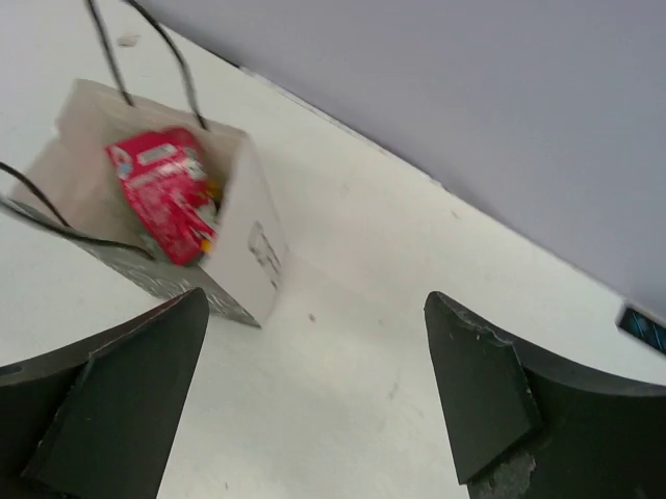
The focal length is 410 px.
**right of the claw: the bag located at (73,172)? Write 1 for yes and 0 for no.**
0

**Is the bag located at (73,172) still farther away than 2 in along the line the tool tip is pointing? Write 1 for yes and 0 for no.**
1

